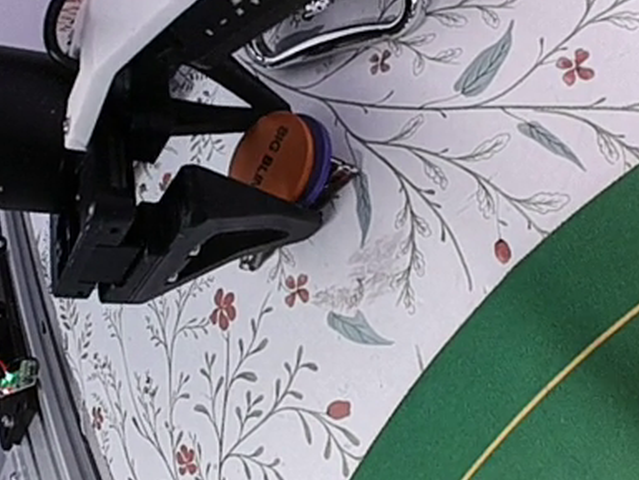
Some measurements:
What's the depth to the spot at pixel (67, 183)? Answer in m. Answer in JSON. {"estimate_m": 0.171}
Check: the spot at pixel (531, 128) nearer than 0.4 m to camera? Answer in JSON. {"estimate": true}
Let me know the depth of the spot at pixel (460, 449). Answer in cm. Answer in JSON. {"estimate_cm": 17.1}
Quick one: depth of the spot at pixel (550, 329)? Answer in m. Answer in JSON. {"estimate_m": 0.162}
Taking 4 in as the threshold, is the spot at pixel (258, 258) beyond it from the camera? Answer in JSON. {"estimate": true}
